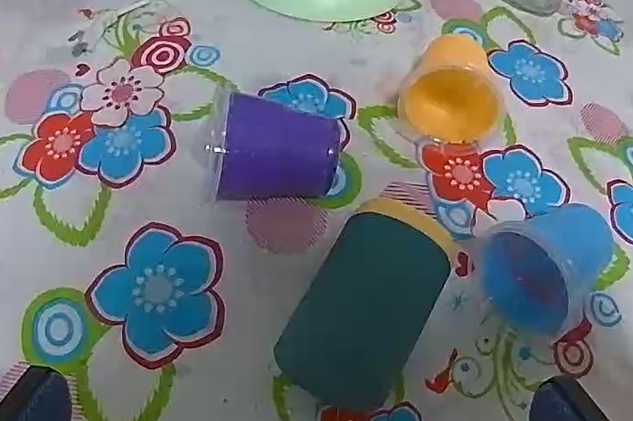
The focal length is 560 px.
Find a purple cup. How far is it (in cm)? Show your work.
Location: (263, 146)
Opposite edges: (262, 198), (280, 103)
Apparent span = sqrt((280 - 262)^2 + (198 - 103)^2) = 97 px
Real span ≈ 6.1 cm
Distance from the camera = focal length * real span / apparent span = 560 * 6.1 / 97 = 35.2 cm
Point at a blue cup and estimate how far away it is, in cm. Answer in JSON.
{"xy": [560, 239], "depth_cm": 28.8}
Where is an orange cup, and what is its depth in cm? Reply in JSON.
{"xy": [449, 101], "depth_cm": 41.4}
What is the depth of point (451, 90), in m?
0.401
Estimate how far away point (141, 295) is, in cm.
33.1
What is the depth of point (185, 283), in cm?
33.9
